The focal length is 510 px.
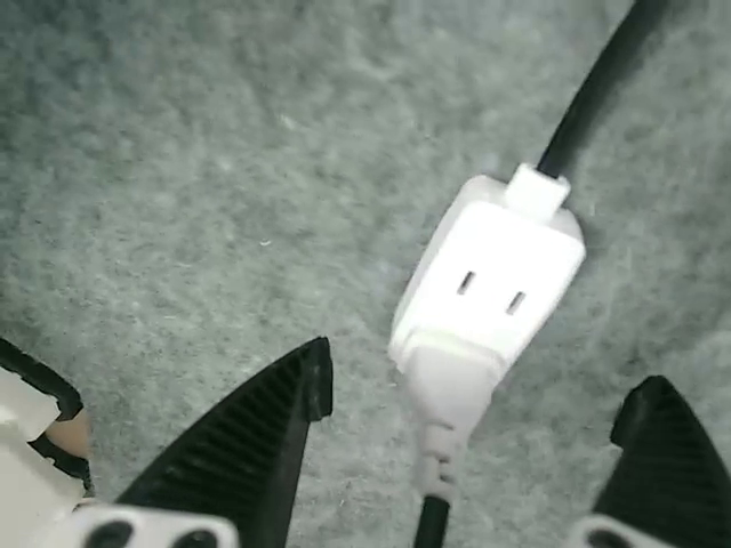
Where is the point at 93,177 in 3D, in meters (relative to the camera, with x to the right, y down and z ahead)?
(-0.079, -0.027, 0.145)

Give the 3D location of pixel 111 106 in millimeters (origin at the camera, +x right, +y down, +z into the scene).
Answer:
(-67, -43, 132)

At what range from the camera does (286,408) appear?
0.10 meters

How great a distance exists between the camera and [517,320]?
0.378 ft

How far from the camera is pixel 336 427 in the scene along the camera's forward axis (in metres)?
0.18

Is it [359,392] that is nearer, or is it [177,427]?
[359,392]

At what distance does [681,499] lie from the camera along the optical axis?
0.08m

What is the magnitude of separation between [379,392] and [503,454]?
4.6cm

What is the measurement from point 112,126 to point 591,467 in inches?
6.78

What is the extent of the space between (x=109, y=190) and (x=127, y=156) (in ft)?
0.04

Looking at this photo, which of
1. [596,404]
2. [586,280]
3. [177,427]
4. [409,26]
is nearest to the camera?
[409,26]

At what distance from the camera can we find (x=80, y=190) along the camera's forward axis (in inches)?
5.84

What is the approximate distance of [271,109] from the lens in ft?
0.40

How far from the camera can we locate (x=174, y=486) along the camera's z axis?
0.08m

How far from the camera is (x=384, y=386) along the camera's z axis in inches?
6.48

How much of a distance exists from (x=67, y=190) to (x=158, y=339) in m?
0.06

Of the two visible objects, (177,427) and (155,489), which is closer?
(155,489)

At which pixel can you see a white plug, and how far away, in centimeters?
(448, 383), 11.6 centimeters
